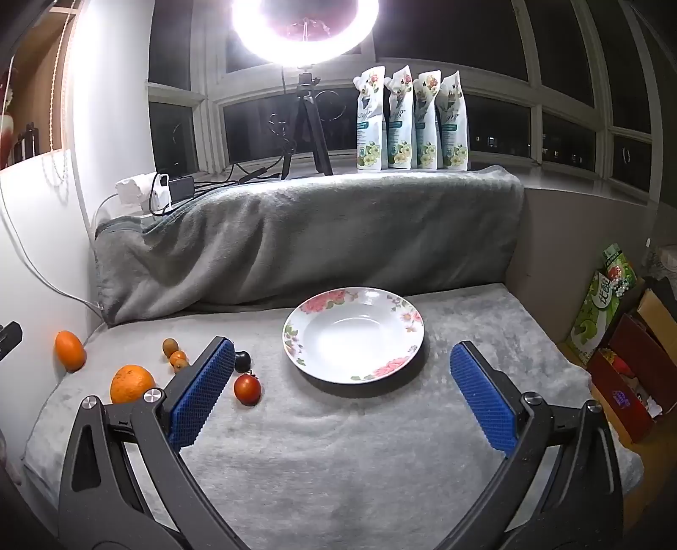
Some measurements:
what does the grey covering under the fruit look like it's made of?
soft, plush fabric
From the camera, how far is the large orange near (132, 383)?
21.8 cm
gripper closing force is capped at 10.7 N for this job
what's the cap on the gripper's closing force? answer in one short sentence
the closing force is capped at 10.7 N.
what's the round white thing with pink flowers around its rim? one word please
plate
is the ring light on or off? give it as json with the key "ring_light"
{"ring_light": "on"}
